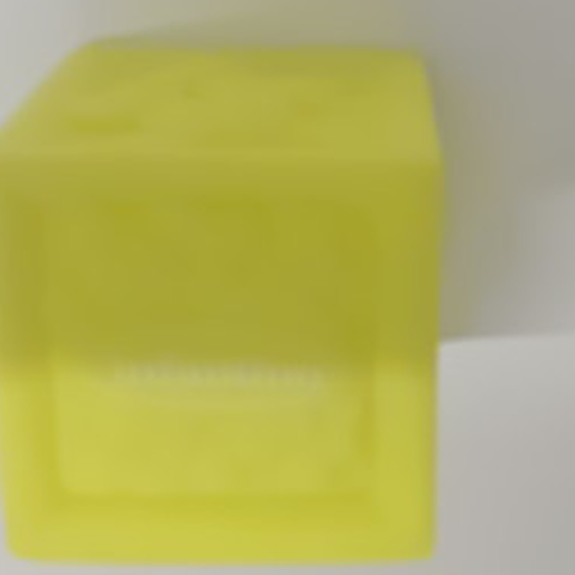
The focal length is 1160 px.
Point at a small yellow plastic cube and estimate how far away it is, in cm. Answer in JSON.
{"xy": [209, 223], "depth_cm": 14.0}
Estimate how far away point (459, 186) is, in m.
0.19
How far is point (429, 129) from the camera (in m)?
0.15
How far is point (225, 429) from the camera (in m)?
0.14
